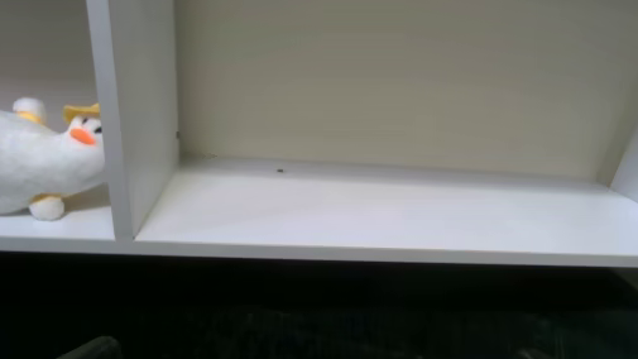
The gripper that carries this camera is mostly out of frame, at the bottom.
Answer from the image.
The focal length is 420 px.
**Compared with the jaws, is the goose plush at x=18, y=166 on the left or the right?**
Left

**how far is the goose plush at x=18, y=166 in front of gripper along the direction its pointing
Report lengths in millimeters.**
Approx. 194 mm

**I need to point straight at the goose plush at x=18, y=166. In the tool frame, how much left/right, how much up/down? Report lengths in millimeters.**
Left 216 mm and down 28 mm

